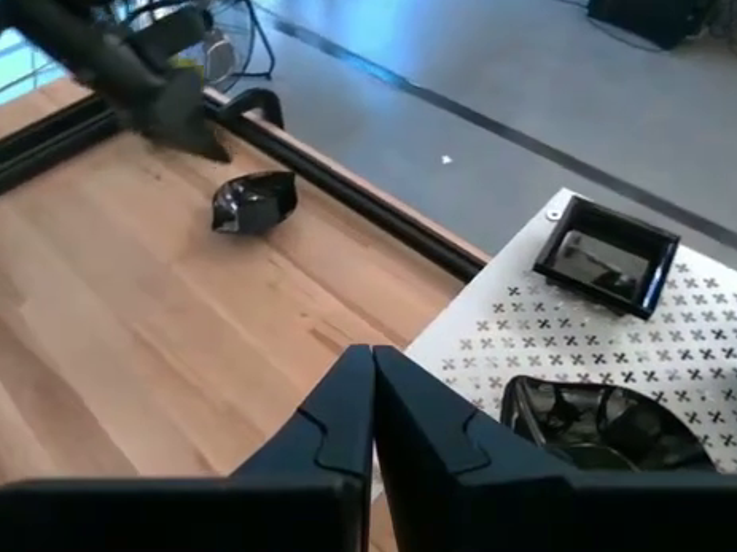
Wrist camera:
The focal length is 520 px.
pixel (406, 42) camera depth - 8.2 feet.
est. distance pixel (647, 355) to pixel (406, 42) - 8.3 feet.
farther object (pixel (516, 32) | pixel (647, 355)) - Pixel (516, 32).
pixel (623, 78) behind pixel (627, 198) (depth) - 1.5 feet.
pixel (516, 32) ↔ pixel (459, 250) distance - 8.0 feet.
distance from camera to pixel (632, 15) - 8.2 feet.
